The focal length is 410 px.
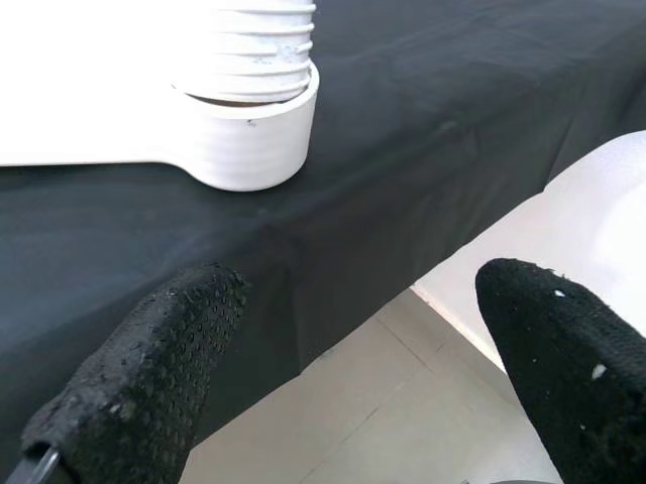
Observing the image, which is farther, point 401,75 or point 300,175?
point 401,75

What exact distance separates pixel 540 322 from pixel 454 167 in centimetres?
20.6

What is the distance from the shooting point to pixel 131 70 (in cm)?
16.6

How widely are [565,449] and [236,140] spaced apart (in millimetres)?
148

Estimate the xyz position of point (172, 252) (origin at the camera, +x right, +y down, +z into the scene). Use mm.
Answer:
(-62, 4, 169)

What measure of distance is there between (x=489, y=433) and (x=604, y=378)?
2.868ft

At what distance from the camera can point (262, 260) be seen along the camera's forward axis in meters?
0.190

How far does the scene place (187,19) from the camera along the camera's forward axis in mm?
147

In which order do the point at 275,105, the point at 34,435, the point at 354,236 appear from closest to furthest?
the point at 34,435 → the point at 275,105 → the point at 354,236

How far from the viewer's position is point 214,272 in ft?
0.298

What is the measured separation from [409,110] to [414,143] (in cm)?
2.9

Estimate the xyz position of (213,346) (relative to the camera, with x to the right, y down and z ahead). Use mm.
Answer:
(-22, 21, 83)

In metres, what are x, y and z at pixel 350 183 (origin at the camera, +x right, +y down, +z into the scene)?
(0.014, -0.031, 0.214)

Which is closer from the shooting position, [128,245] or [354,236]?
[128,245]

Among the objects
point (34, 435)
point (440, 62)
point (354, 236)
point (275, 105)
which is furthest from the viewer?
point (440, 62)

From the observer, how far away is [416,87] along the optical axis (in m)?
0.276

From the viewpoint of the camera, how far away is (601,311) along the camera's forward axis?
72mm

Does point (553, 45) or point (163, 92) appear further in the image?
point (553, 45)

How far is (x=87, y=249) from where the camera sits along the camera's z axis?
0.540 feet

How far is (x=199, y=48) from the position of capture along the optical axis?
0.151 m

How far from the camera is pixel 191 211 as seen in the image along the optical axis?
184 mm

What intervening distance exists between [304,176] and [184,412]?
0.499 feet

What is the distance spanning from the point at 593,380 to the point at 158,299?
7.3cm
